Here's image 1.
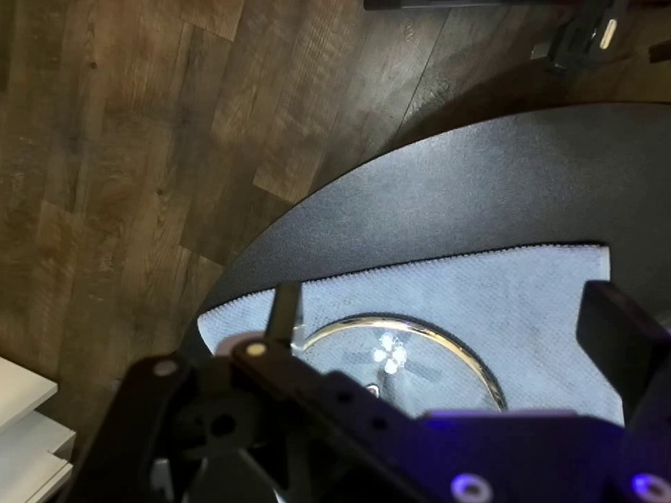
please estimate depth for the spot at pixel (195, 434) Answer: 4.4in
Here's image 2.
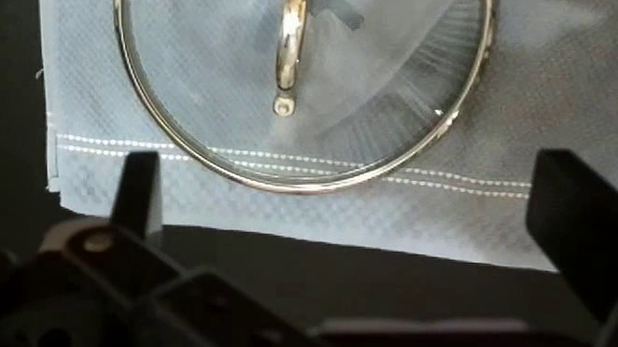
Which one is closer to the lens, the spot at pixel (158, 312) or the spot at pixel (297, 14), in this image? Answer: the spot at pixel (158, 312)
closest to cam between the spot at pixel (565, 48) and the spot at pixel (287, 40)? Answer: the spot at pixel (287, 40)
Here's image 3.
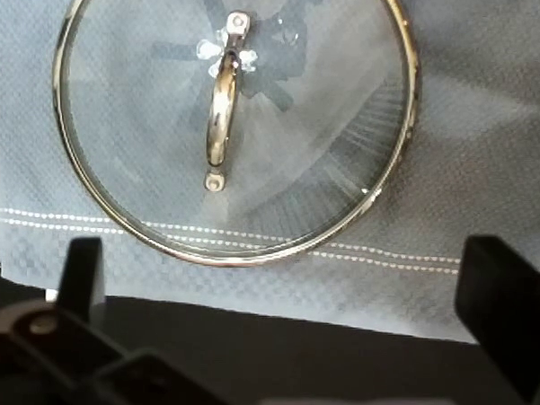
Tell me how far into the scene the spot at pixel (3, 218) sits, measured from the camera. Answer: 19.7in
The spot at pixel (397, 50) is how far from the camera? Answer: 17.9in
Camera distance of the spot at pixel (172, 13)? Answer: 17.8in
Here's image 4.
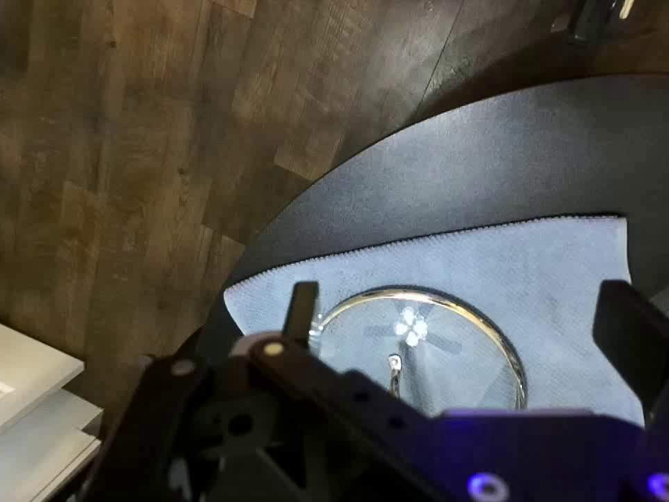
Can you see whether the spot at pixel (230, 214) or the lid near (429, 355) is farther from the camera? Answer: the spot at pixel (230, 214)
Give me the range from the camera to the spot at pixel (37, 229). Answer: 67.7in
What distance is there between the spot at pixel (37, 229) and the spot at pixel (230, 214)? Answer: 28.0in
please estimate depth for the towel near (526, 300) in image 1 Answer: 19.1in
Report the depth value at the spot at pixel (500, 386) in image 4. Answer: 21.5in
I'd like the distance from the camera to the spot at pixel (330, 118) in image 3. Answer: 18.6in
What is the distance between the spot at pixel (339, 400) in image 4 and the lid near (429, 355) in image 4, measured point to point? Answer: 19.3in
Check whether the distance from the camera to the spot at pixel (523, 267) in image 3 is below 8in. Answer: yep
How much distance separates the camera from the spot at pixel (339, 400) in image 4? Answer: 3.6in
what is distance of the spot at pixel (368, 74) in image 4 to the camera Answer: 46.9in
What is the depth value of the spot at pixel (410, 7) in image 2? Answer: 17.9in
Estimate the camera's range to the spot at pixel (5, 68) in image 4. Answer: 59.5in
